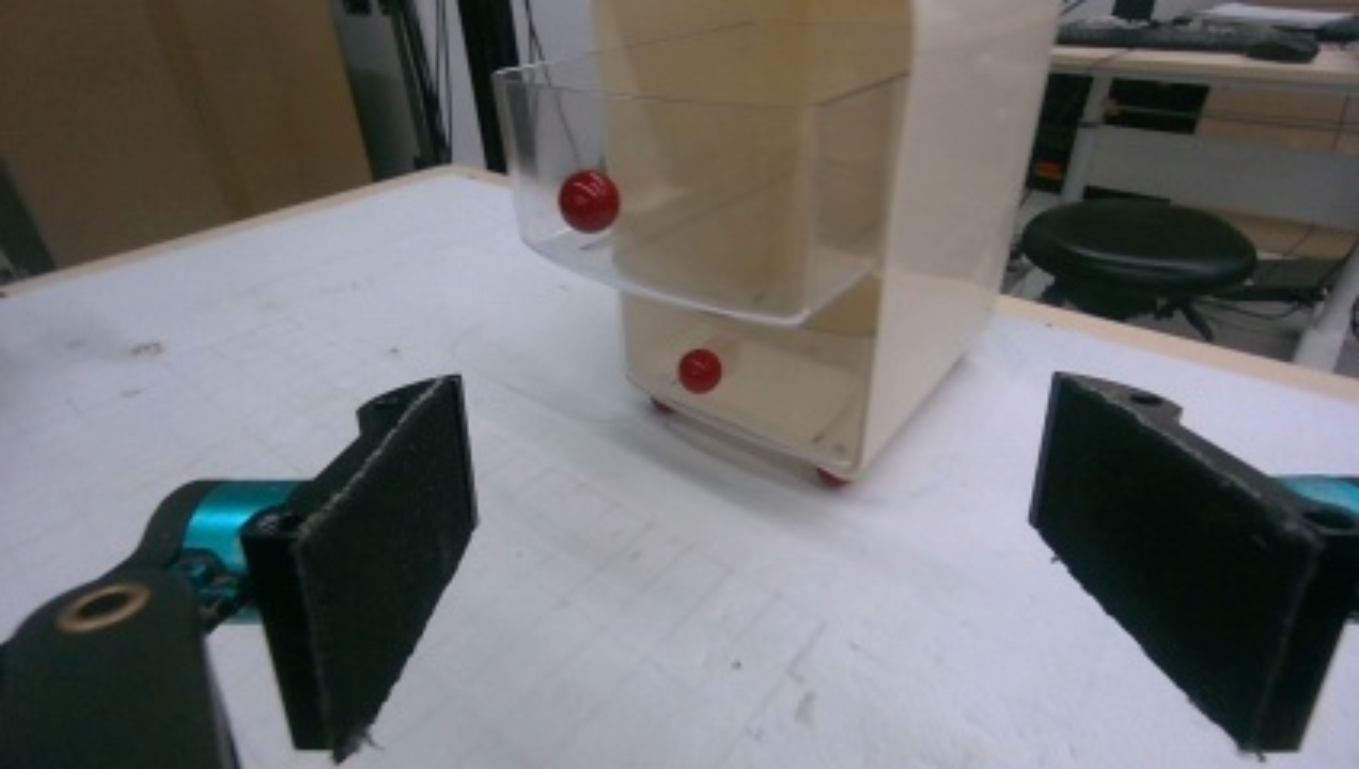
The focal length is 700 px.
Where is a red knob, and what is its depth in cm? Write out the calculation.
Position in the image: (584, 200)
Opposite edges: (588, 171), (588, 232)
Span in the image = 232 - 171 = 61 px
Real span ≈ 1.9 cm
Depth = focal length × real span / span in the image = 700 × 1.9 / 61 = 21.8 cm
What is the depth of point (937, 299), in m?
0.278
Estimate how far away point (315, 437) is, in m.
0.334
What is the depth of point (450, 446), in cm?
9.1
